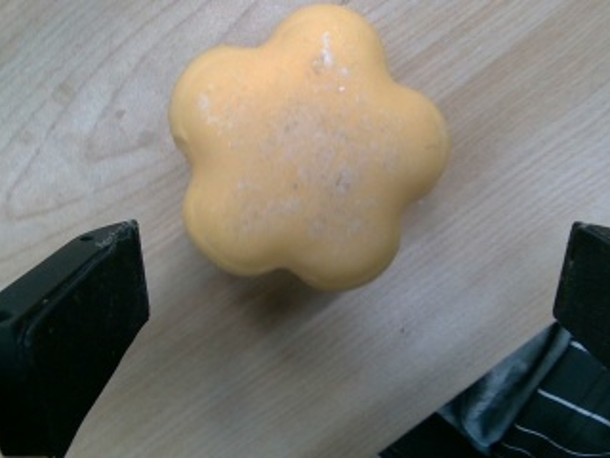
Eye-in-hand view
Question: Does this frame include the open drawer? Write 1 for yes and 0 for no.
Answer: 0

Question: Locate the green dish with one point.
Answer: I don't see the green dish anywhere in the frame.

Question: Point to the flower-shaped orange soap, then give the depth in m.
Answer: (x=307, y=144), 0.09m

